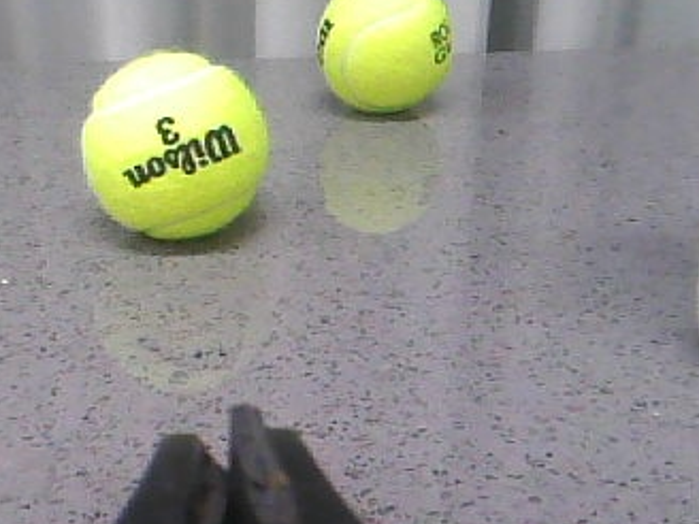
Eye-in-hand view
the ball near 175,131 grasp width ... 0.07 metres
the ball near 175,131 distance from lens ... 0.36 metres
